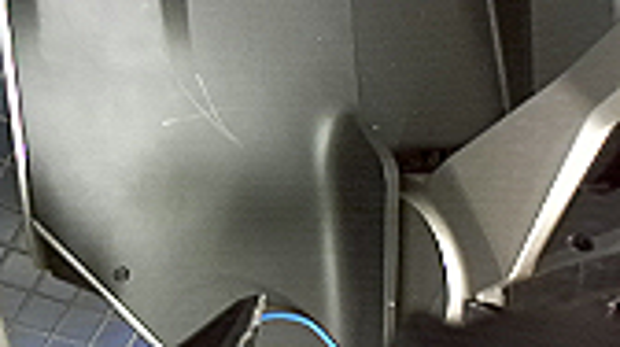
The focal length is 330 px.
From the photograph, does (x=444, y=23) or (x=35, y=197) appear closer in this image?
(x=35, y=197)

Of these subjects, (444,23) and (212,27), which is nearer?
(212,27)

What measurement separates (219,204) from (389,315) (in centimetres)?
14.6

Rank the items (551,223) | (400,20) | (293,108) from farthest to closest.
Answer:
(400,20), (293,108), (551,223)

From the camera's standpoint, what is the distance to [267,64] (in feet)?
0.787

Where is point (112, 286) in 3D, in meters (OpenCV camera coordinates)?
(-0.123, 0.066, 0.210)

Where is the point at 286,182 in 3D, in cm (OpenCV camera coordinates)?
(-1.4, 0.0, 24.5)

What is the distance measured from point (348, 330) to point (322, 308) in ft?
0.092

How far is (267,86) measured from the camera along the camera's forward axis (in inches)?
9.45

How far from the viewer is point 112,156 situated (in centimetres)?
21.0

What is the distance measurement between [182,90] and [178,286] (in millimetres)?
132

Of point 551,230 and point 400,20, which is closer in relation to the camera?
point 551,230

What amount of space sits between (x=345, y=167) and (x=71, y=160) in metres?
0.178

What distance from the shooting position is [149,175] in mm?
217

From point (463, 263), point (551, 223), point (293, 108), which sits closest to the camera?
point (551, 223)

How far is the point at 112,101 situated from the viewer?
0.209 meters

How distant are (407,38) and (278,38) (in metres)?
0.145

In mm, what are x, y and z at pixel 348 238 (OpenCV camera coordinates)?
(33, 42, 251)

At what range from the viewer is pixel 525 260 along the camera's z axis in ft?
0.539

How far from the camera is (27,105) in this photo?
7.73 inches

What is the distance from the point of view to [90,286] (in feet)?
0.692

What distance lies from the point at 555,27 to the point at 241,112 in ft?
1.059

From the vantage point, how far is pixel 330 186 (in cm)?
25.1
